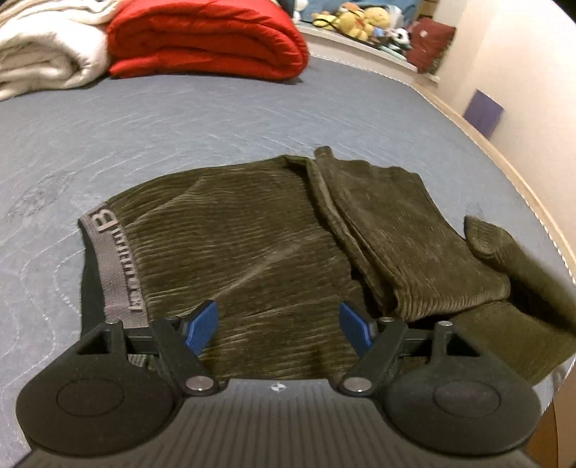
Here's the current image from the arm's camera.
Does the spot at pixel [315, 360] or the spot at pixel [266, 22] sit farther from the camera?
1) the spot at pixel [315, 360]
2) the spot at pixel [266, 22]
2)
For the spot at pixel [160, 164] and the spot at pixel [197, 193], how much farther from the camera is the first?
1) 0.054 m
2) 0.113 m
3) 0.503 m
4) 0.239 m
1)
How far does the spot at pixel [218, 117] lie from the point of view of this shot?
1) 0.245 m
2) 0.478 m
2)
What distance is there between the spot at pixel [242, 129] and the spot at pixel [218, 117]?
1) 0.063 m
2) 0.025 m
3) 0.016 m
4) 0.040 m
1)
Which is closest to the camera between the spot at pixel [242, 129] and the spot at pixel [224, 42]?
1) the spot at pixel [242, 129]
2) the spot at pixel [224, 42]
1)
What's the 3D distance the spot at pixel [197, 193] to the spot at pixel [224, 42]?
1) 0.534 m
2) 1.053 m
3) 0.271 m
1)
